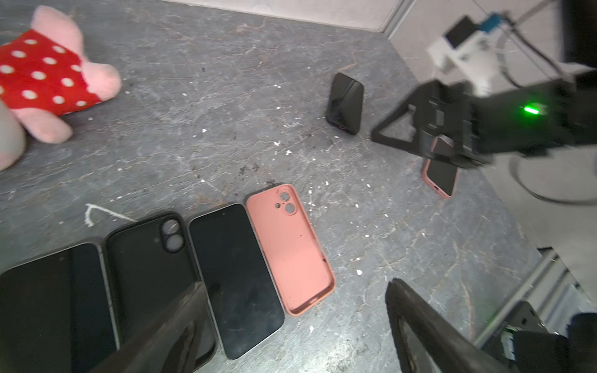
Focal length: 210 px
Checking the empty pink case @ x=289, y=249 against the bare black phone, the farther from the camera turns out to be the empty pink case.
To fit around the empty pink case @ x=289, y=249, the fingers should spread 76 millimeters.
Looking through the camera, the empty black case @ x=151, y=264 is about 223 millimeters away.
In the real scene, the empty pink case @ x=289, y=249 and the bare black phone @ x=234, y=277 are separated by 75 millimeters, point to point.
